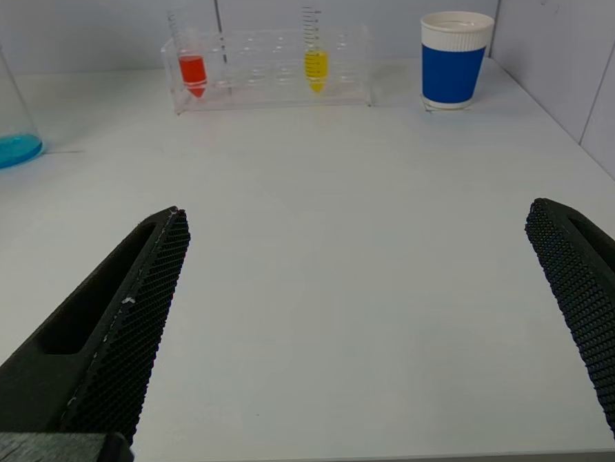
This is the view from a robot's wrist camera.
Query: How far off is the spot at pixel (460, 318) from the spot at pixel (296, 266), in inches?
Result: 4.6 inches.
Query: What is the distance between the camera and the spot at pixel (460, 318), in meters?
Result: 0.271 meters.
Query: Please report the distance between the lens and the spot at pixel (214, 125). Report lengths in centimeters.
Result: 51.5 centimeters.
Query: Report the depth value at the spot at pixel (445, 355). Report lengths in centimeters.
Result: 25.1 centimeters.
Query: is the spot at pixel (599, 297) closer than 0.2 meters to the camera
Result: Yes.
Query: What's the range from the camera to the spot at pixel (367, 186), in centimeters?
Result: 39.5 centimeters.
